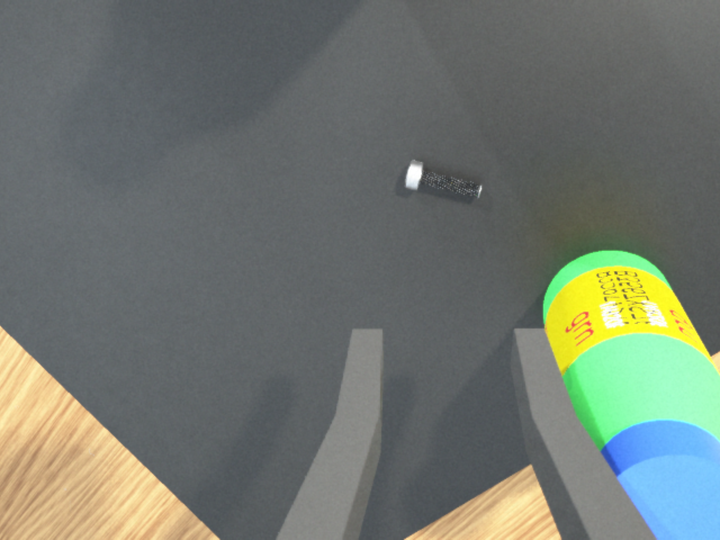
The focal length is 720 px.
Depth to the bolt at <434, 180>, please.
Somewhere near 0.233 m.
Depth to the bottle at <648, 395>, please.
Somewhere near 0.161 m.
Depth to the surface at <282, 486>, please.
Somewhere near 0.297 m.
Depth to the surface at <410, 493>, please.
Somewhere near 0.286 m.
